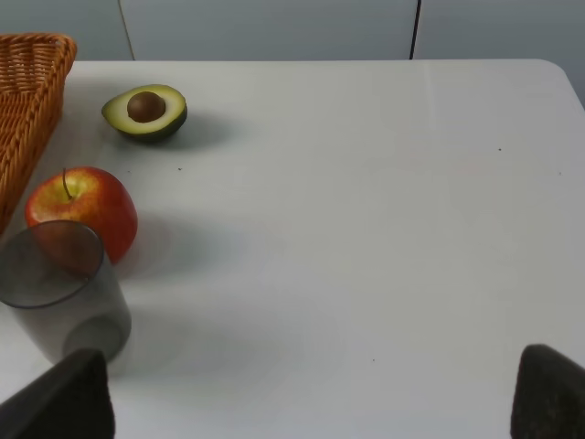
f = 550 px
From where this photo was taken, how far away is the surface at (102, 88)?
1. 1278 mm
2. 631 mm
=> 2
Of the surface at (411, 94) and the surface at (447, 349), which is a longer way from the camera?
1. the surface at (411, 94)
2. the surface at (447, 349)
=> 1
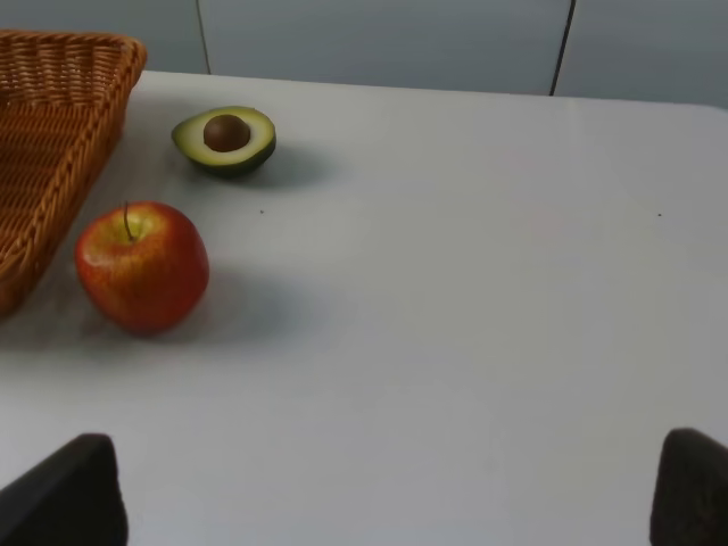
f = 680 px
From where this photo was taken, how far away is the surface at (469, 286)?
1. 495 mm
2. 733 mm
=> 1
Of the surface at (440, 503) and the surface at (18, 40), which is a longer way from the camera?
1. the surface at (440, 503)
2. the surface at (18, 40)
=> 2
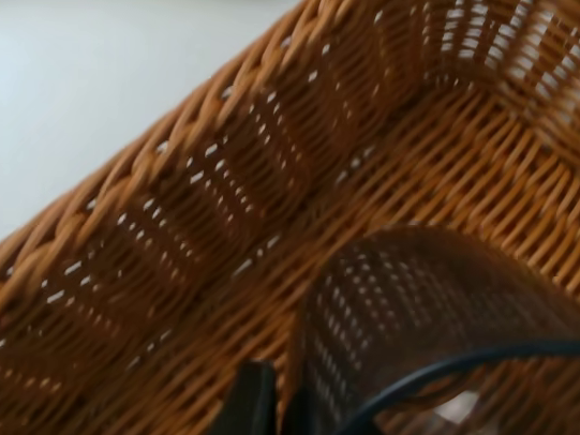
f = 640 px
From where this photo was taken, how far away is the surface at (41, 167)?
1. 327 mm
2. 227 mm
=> 2
